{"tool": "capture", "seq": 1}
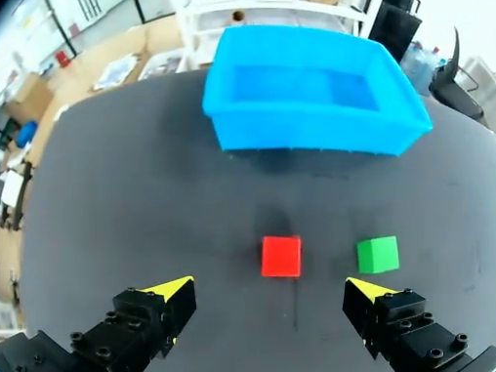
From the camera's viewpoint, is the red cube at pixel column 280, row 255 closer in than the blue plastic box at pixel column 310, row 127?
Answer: yep
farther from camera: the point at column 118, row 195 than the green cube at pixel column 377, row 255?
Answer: yep
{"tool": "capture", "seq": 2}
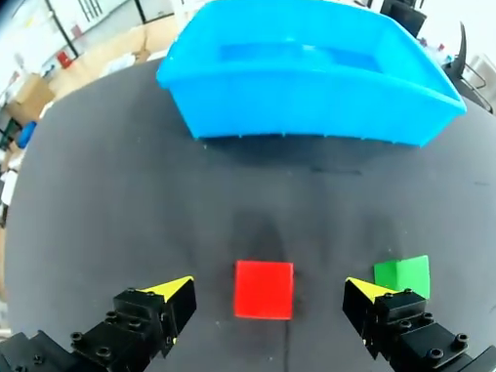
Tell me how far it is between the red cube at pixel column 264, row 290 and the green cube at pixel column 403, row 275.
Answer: 83 millimeters
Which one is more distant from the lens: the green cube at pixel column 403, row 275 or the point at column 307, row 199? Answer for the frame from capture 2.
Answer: the point at column 307, row 199
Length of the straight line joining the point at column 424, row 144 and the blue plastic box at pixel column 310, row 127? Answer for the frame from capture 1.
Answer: 206 millimeters
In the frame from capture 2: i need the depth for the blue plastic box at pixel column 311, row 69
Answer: 96 millimeters
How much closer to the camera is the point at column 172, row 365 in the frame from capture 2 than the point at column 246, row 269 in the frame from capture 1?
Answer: 76 millimeters
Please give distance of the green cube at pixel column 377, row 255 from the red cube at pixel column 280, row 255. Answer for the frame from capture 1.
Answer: 86 millimeters
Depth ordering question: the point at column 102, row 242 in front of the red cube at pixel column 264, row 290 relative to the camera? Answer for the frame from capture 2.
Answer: nope
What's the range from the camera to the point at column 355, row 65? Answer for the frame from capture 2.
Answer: 196 millimeters
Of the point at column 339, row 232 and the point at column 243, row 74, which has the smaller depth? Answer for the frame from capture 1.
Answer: the point at column 339, row 232
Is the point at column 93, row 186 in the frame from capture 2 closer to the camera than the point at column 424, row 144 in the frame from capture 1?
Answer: yep
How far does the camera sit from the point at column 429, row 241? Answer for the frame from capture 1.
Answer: 167 millimeters
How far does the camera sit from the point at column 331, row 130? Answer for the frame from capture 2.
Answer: 151 millimeters
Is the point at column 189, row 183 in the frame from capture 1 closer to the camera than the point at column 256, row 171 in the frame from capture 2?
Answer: nope
